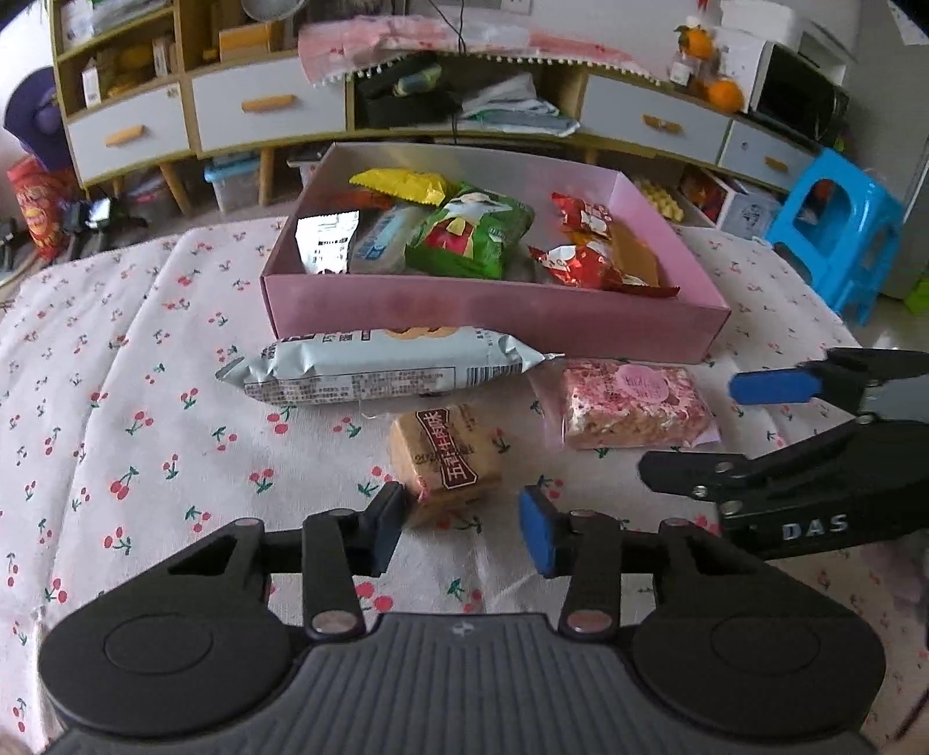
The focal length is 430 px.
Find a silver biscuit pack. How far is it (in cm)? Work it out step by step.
Position in the image: (378, 366)
Edges: (376, 330), (383, 398)
Apparent size = sqrt((383 - 376)^2 + (398 - 330)^2) = 68 px
Physical size ≈ 2.9 cm
Depth = focal length * physical size / apparent size = 430 * 2.9 / 68 = 18.3 cm
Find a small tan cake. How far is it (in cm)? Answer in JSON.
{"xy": [444, 456], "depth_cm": 15.2}
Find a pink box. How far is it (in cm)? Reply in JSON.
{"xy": [494, 316], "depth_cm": 20.1}
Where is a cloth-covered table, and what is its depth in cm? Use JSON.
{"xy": [144, 406], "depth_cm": 17.8}
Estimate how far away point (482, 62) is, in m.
0.82
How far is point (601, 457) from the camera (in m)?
0.19
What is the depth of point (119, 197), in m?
0.78
